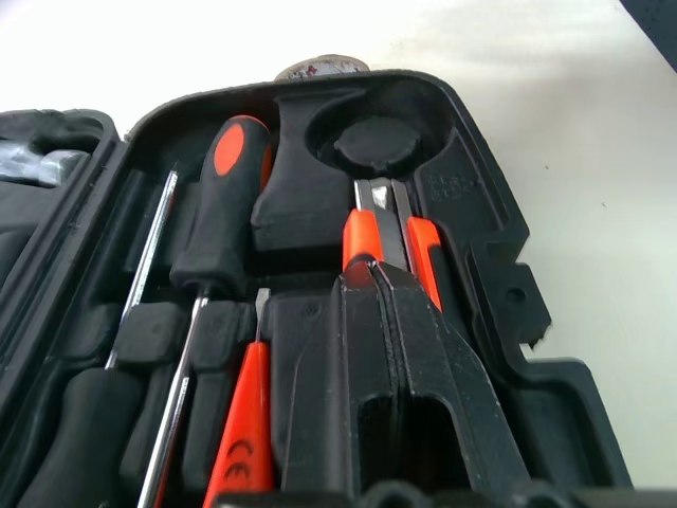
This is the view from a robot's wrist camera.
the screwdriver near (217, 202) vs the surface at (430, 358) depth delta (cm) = 9
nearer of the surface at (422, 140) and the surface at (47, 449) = surface at (47, 449)
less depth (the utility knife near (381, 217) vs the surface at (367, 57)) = utility knife near (381, 217)
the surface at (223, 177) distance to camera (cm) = 16
